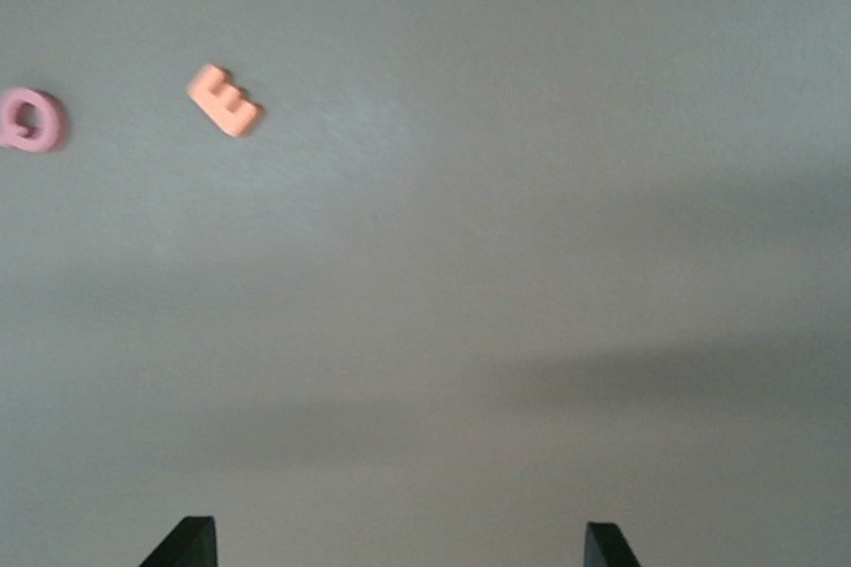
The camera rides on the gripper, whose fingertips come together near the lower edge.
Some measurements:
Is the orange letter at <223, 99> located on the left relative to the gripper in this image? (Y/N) Y.
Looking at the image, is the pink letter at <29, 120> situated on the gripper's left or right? left
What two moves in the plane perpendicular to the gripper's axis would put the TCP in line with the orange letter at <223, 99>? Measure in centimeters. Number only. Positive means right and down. [-9.7, -15.5]
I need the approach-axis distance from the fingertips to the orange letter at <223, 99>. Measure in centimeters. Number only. 15.6
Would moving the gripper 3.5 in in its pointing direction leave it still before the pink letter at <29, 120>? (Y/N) Y.
